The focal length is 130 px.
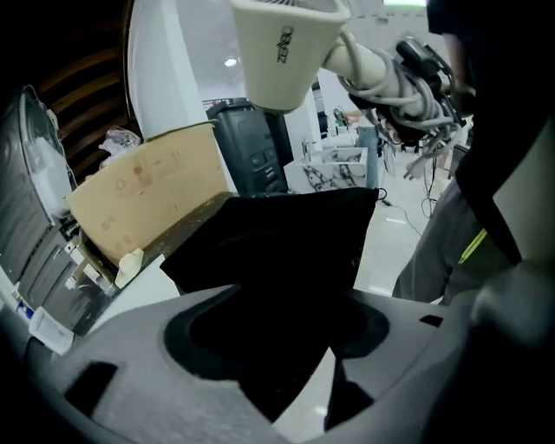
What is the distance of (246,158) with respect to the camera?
92.2 centimetres

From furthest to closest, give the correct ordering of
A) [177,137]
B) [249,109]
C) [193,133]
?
[249,109], [193,133], [177,137]

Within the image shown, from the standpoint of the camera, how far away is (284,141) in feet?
4.17

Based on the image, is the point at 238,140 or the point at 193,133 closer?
the point at 193,133

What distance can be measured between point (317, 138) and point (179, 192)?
1.21 m

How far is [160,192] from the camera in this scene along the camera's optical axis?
317 mm

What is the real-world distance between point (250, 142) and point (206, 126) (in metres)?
0.61

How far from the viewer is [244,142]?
0.88 m

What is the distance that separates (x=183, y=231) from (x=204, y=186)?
20.2cm

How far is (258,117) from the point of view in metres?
0.92

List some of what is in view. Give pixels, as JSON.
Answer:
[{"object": "hair dryer", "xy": [276, 53]}]

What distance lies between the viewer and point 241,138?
2.791 ft

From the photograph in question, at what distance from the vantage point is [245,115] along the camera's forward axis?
0.82 meters

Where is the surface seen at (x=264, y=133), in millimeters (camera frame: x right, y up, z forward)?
(-120, 755, 996)

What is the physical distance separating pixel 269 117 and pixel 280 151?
39.6cm

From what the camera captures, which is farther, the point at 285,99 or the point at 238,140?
the point at 238,140

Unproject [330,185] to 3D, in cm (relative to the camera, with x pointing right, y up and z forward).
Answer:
(28.9, 19.7, 67.4)

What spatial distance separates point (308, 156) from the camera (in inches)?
33.37
